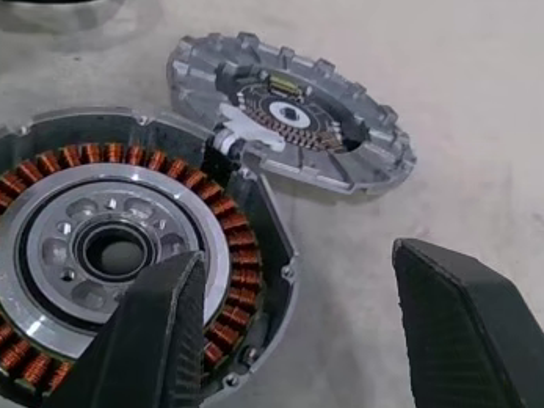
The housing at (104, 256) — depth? 15.7cm.
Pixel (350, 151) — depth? 21.2cm.
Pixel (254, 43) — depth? 23.9cm.
